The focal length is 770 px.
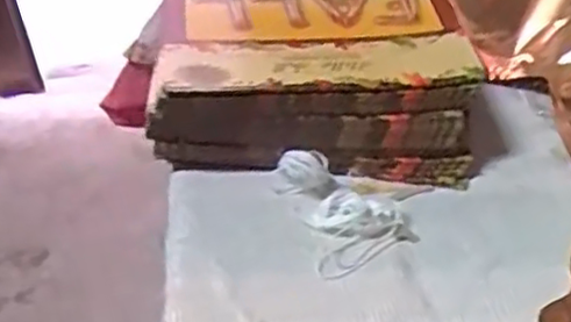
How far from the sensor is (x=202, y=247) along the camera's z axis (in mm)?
446

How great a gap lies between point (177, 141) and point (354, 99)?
112mm

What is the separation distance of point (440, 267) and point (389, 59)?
132 mm

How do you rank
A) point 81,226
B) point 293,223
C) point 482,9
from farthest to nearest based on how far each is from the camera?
point 81,226 → point 482,9 → point 293,223

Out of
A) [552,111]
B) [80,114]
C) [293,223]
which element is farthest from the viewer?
[80,114]

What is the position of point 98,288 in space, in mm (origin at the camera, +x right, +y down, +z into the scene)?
(-329, 227, 1379)

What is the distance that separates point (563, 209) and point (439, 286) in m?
0.102

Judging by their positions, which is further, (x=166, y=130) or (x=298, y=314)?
(x=166, y=130)

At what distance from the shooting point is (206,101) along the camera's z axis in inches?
17.99

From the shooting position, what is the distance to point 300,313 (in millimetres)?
413

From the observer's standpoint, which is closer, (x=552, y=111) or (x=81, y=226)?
(x=552, y=111)

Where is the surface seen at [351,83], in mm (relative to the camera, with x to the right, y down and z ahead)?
(40, -47, 464)

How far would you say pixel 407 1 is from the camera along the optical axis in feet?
1.727

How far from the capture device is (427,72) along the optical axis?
0.468 meters

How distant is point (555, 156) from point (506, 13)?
14.4cm

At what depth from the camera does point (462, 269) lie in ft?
1.439

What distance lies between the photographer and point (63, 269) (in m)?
1.510

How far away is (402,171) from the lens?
49.4 centimetres

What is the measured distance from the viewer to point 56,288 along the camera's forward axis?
141.4cm

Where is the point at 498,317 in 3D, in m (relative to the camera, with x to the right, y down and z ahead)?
(0.116, 0.086, 0.411)

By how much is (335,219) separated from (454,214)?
0.077 m

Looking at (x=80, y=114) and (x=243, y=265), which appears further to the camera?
(x=80, y=114)

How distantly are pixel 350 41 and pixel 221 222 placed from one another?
14.4cm
